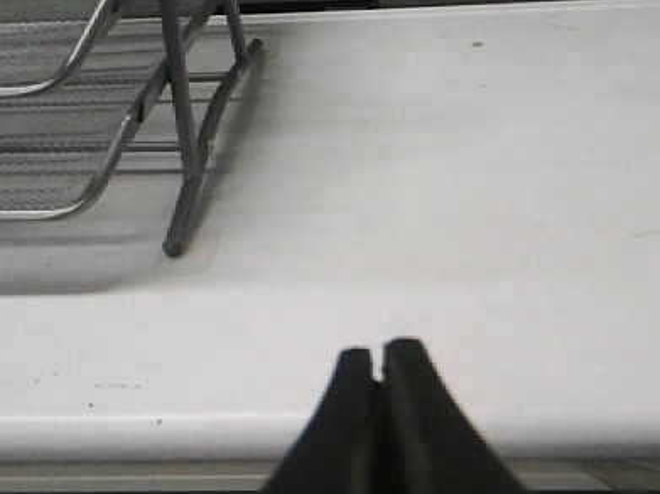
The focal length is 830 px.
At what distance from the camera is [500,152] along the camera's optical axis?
0.499 m

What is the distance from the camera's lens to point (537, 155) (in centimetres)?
49.4

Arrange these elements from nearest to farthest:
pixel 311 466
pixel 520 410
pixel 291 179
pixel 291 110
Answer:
pixel 311 466, pixel 520 410, pixel 291 179, pixel 291 110

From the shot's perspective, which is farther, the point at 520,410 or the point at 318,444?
the point at 520,410

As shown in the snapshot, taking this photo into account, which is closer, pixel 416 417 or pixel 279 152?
pixel 416 417

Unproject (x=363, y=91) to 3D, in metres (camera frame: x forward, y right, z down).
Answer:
(0.582, 0.024, -0.110)

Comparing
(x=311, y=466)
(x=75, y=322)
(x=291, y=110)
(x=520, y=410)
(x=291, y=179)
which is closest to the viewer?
(x=311, y=466)

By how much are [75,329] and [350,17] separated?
0.399 metres

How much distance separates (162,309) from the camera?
1.333ft

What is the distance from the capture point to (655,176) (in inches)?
18.27

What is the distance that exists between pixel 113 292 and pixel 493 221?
0.198 metres

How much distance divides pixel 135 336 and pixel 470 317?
0.504 ft

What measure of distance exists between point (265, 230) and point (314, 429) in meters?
0.365

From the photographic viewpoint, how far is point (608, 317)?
1.228 ft

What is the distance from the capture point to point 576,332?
0.368m

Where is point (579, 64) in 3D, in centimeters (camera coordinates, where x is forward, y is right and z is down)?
(59.0, 18.2, -13.2)

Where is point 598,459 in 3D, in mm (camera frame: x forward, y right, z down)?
(331, 106, 83)

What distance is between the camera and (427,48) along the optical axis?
634 millimetres

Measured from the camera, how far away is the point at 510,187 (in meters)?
0.467

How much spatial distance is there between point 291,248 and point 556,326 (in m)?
0.142

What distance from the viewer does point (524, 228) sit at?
434 mm

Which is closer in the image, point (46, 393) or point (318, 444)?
point (318, 444)

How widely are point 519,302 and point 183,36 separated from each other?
228 millimetres
